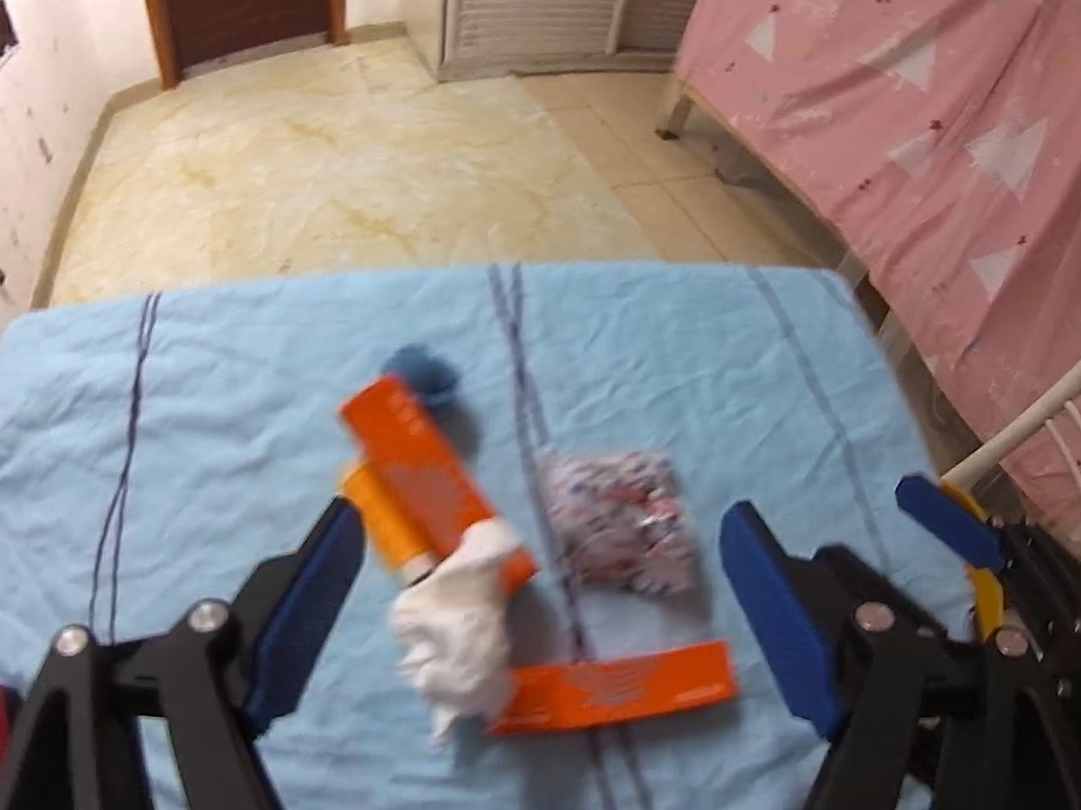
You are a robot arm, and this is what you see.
From the camera's view, does putting your hand on the right side of the orange bottle at <381, 523> and pushing move the orange bottle at <381, 523> toward the printed wrapper?

No.

A cursor meant for the orange bottle at <381, 523> was placed on the printed wrapper by mistake. Which direction, as seen in this photo, corrects it: left or right?

Left.

